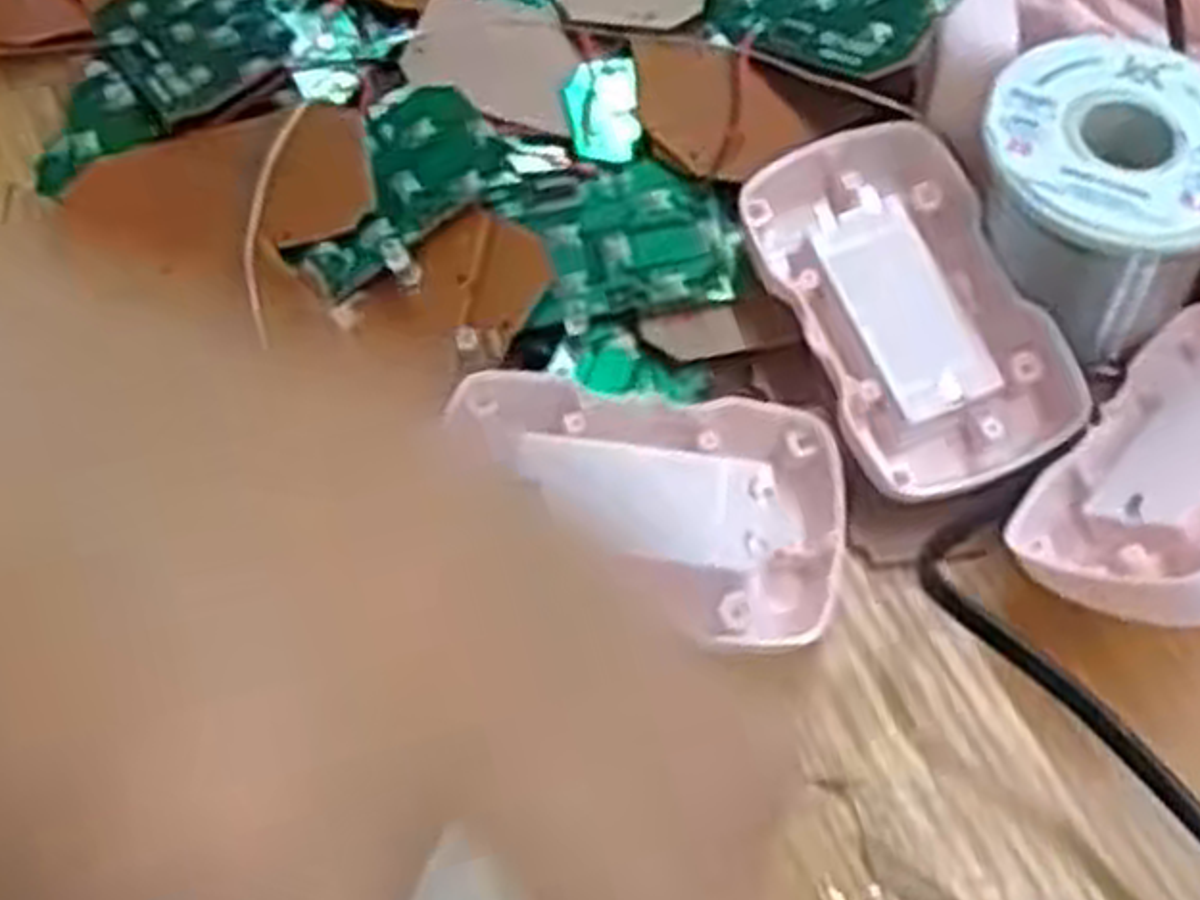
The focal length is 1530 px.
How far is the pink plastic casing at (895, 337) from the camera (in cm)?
36.0
